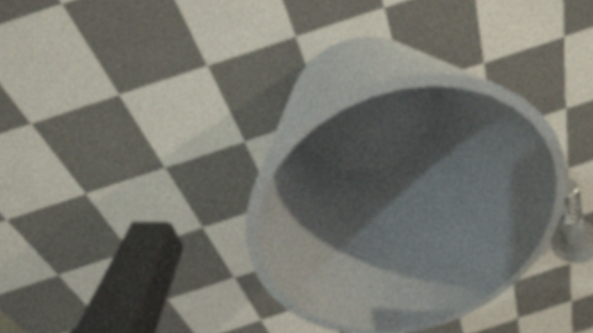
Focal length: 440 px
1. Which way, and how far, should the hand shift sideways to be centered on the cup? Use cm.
Roughly 0.9 centimetres to the right for the cup.
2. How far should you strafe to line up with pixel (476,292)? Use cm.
Roughly 2.9 centimetres to the right.
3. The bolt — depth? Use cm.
That's 21.8 centimetres.
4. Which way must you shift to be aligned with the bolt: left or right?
Easy: right.
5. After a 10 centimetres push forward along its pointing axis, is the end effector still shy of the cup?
no
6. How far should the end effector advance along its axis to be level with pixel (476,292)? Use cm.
Still 0.6 centimetres.
